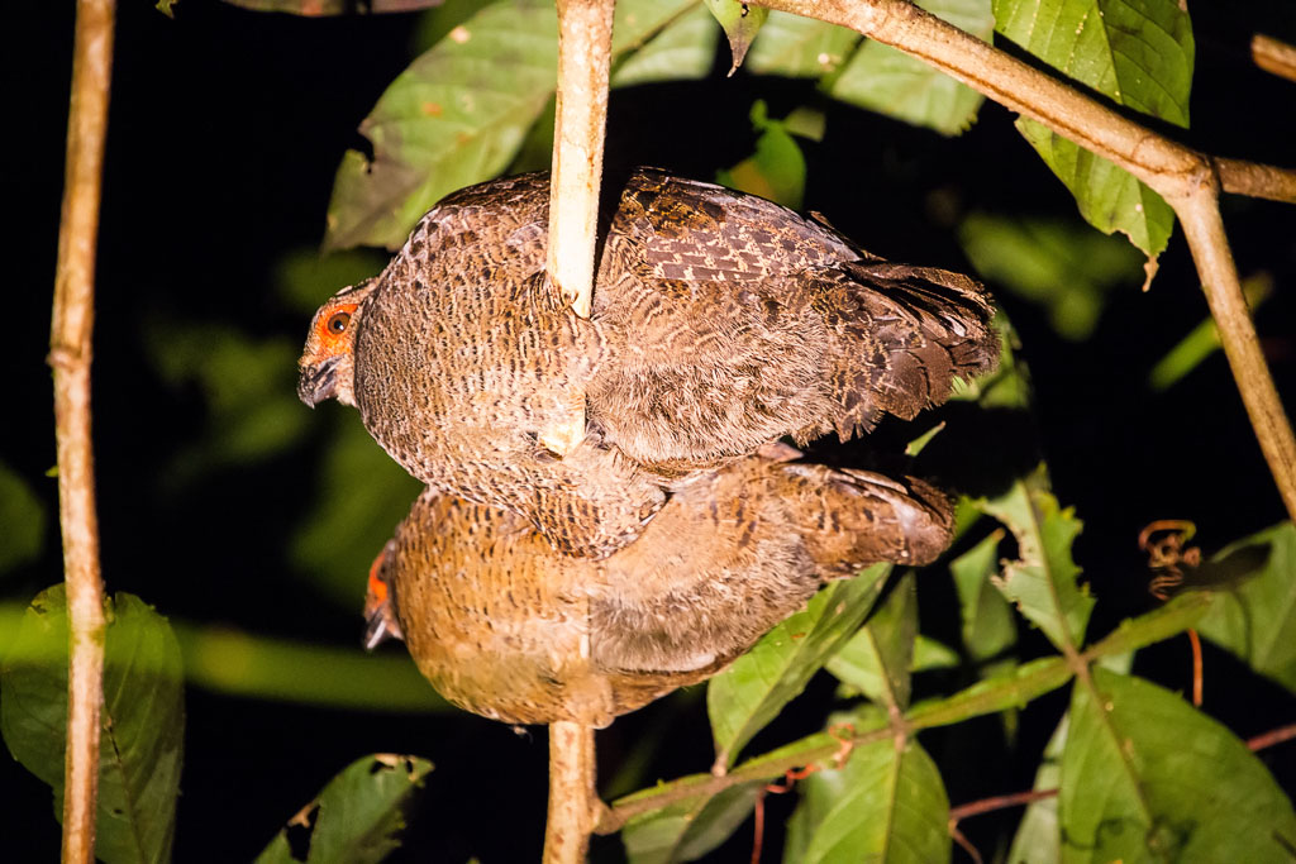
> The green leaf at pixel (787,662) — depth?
~18.1 in.
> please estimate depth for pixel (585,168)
~13.8 in.
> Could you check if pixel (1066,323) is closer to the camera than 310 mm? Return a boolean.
False
